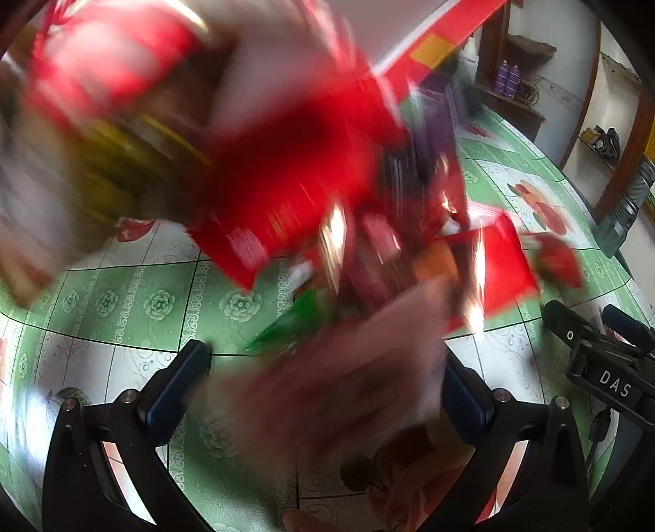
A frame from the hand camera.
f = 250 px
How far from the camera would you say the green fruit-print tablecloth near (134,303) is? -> 12.6 centimeters
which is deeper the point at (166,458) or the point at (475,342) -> The point at (475,342)
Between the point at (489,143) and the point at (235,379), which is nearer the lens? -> The point at (235,379)
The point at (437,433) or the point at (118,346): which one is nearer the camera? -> The point at (437,433)
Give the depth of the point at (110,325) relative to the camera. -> 11.5 centimeters
